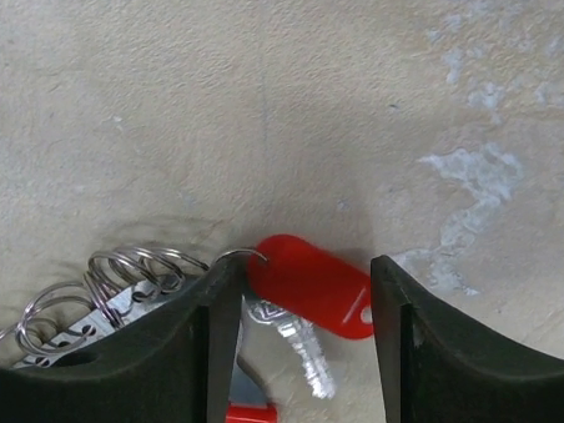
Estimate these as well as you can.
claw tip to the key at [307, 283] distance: 0.6 centimetres
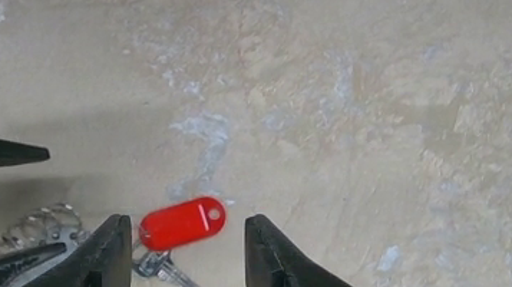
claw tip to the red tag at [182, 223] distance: 16.2 centimetres
